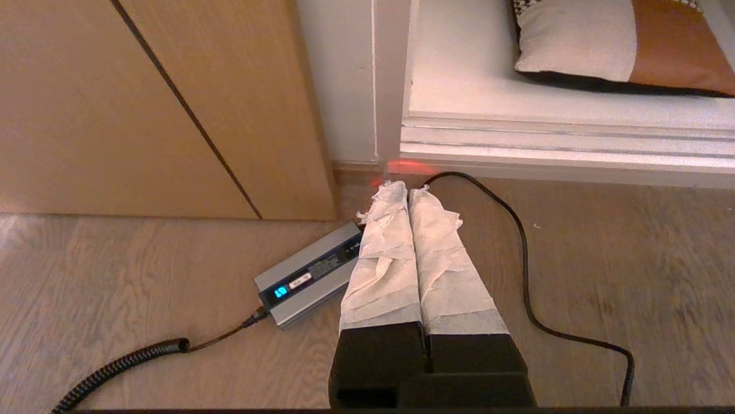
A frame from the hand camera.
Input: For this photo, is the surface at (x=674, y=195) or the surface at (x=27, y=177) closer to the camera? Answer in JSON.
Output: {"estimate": "surface at (x=27, y=177)"}
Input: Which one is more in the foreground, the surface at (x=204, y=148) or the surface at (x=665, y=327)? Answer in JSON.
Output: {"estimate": "surface at (x=204, y=148)"}
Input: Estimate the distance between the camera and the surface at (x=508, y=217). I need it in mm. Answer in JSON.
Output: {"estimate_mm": 799}
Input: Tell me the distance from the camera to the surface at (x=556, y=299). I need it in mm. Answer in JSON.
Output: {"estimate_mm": 721}
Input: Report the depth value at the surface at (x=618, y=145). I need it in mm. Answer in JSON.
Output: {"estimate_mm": 790}
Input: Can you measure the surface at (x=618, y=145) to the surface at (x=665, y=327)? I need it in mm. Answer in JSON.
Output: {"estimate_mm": 366}
